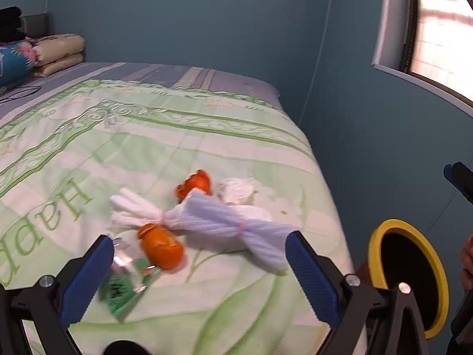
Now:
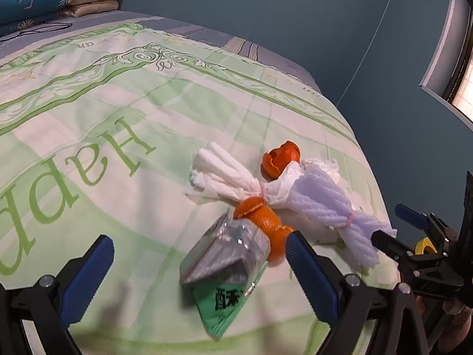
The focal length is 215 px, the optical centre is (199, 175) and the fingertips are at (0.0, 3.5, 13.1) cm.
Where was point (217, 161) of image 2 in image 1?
[125, 201]
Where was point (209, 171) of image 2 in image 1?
[121, 210]
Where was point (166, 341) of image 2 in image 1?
[89, 321]
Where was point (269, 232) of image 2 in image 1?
[154, 247]
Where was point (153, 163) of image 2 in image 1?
[89, 210]
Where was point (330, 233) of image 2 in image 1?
[238, 241]
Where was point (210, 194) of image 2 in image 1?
[122, 226]
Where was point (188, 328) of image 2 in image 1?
[102, 314]
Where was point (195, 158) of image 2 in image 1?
[110, 203]
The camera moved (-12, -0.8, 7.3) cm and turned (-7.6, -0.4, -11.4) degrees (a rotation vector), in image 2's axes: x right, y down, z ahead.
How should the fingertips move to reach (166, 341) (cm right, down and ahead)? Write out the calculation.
In image 1: (89, 321)
Lens distortion: too large to triangulate
Estimated depth ~ 11.5 cm
Right of the camera ~ -2.3 cm
Down from the camera ~ 11.4 cm
Offset = (right, down, depth) - fingertips = (-2.3, 11.4, 11.5) - (0.0, 3.5, 13.1) = (-2.3, 7.9, -1.6) cm
Would the fingertips close on that exact spot? no
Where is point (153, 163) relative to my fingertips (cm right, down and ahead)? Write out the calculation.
In image 1: (89, 210)
Lens distortion: too large to triangulate
Estimated depth ~ 23.0 cm
Right of the camera = (x - centre x) * depth / focal length = (153 - 199) * 23.0 / 215 = -4.9 cm
Down from the camera = (y - centre y) * depth / focal length = (163 - 175) * 23.0 / 215 = -1.3 cm
Offset = (right, down, depth) - fingertips = (-4.9, -1.3, 23.0) - (0.0, 3.5, 13.1) = (-4.9, -4.8, 9.9) cm
Would the fingertips close on that exact spot? no
